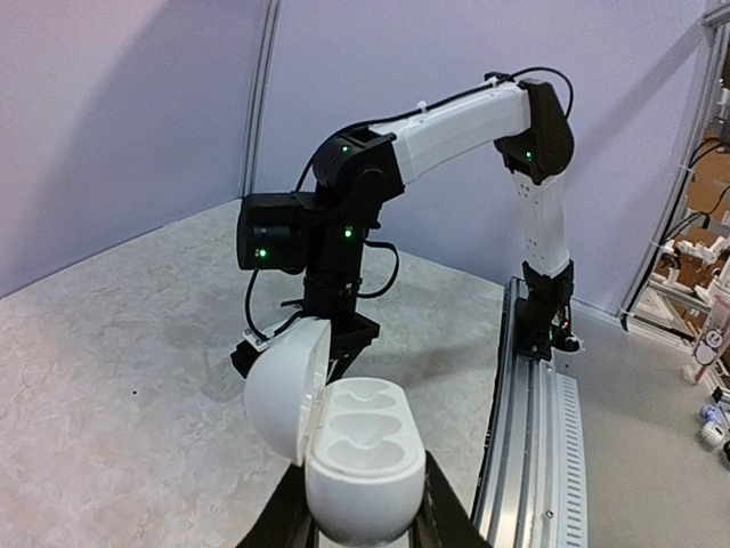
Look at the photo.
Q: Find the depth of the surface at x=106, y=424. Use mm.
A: about 325 millimetres
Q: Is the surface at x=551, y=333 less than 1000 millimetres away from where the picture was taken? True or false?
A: true
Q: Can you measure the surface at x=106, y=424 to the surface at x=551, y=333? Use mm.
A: about 683 millimetres
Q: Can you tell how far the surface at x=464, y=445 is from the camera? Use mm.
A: about 408 millimetres
